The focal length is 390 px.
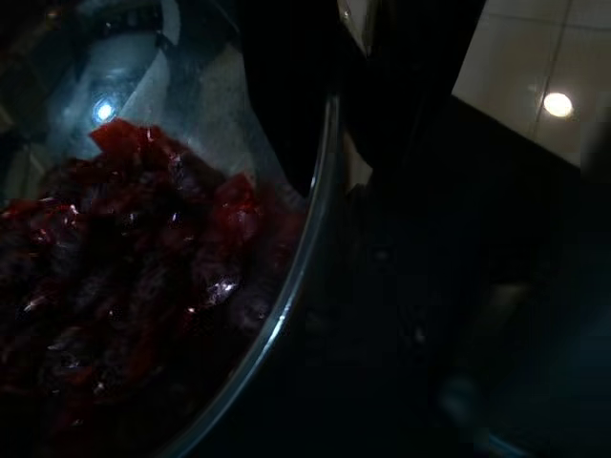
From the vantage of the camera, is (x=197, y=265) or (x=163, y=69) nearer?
(x=197, y=265)

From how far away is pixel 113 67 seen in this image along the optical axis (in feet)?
0.572

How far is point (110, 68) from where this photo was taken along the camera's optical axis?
0.574 feet

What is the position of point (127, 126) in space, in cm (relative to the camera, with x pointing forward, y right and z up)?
(15.4, -7.1, 3.9)

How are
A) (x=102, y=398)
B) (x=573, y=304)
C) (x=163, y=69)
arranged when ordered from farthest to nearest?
1. (x=163, y=69)
2. (x=102, y=398)
3. (x=573, y=304)

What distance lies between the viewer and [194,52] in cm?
15.6

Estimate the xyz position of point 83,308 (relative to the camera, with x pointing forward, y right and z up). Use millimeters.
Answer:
(129, -75, -28)

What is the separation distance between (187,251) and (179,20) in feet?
0.316

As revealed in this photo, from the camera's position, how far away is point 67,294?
0.134 m

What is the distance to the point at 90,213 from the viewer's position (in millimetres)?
139

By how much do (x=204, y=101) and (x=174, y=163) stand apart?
0.115 ft

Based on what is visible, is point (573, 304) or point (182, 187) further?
point (182, 187)

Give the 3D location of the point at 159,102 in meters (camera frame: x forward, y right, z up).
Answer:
(0.170, -0.064, 0.054)

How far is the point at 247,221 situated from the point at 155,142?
0.057m

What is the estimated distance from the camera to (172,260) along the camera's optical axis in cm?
12.6

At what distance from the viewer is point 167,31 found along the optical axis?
16.2 cm

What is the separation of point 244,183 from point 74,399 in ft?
0.286

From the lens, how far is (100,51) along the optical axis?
0.174 metres

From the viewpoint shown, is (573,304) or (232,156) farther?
(232,156)

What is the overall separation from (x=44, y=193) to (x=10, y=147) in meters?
0.039

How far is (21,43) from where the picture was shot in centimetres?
17.1

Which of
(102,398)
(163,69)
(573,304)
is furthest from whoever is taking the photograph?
(163,69)

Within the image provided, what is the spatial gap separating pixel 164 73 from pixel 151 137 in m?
0.037
